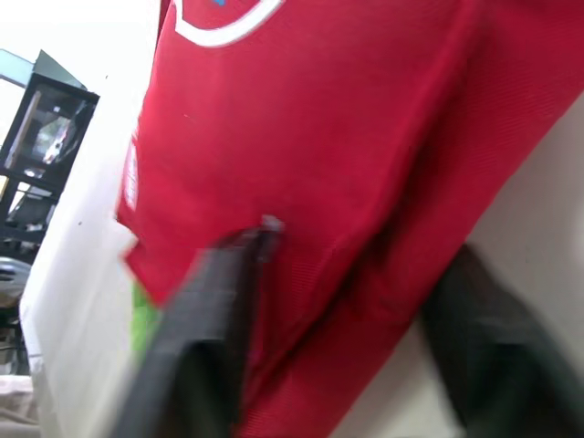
<question>Which would the camera see as farther away: pixel <108, 305> or pixel <139, 262>?</question>
<answer>pixel <108, 305></answer>
<question>the camera and pixel <187, 62> more than 8.7 cm apart?</question>
<answer>yes</answer>
<question>How much distance separates the camera from pixel <224, 67>? A rough figure will do.</question>
<answer>~11 cm</answer>
<question>From this vantage point, how far off is pixel <540, 233>? A rough figure will do.</question>
<answer>~7 cm</answer>
